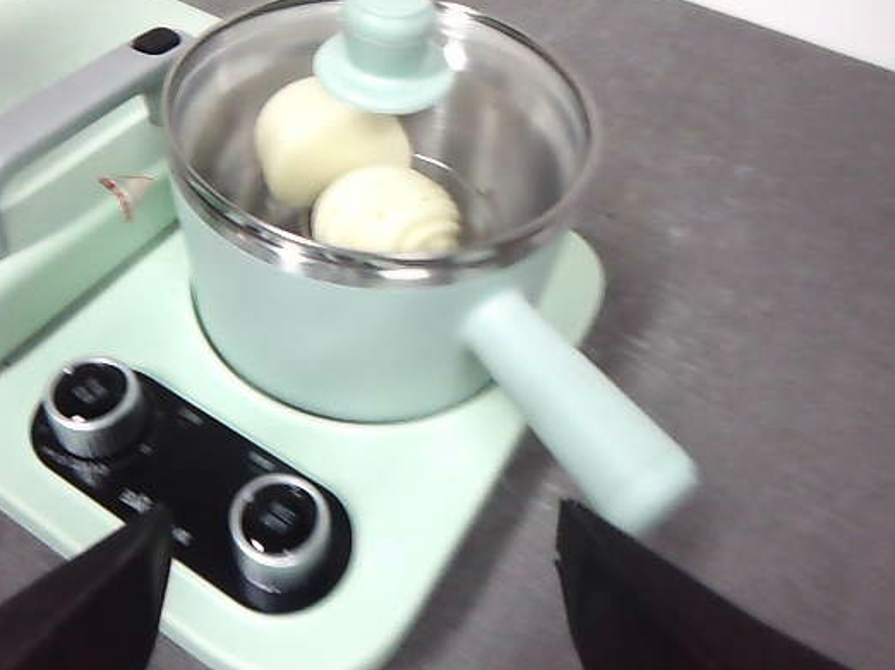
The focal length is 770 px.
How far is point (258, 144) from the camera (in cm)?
32.1
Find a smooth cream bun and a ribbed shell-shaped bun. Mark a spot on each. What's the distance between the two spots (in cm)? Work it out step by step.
Smooth cream bun: at (312, 134), depth ~ 30.8 cm
Ribbed shell-shaped bun: at (390, 215), depth ~ 28.5 cm
Difference across the image ~ 4.7 cm
Depth difference = 30.8 - 28.5 = 2.3 cm
Straight-line distance = sqrt(difference across the image**2 + depth difference**2) = sqrt(4.7**2 + 2.3**2) = 5.2 cm
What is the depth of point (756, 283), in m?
0.44
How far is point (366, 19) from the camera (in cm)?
24.6
